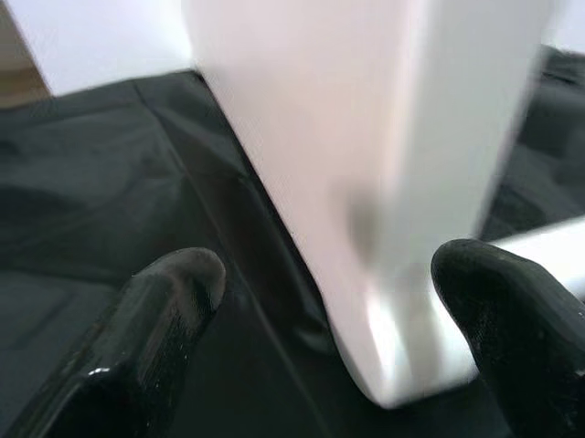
- Which object has the greater depth, point (381, 164) or point (533, 334)?
- Point (381, 164) sits farther back.
- How much distance separates the camera from point (80, 255) (centimetres)?
- Close to 23.1 cm.
- Distance, point (381, 164) to point (122, 56) (centimetres)?
- Around 47.0 cm.
- Point (29, 331) and point (122, 56): which of them is farther from the lens?
- point (122, 56)
- camera to point (401, 150) distance pls
Use centimetres.
- Close to 9.9 cm.
- So how far away from us is point (136, 328) in this picture (centimetres)?
- That's 6.3 cm.
- How far apart are point (80, 255) and point (136, 328) in real space, point to point (centimetres)?
- Roughly 20.0 cm in a straight line.
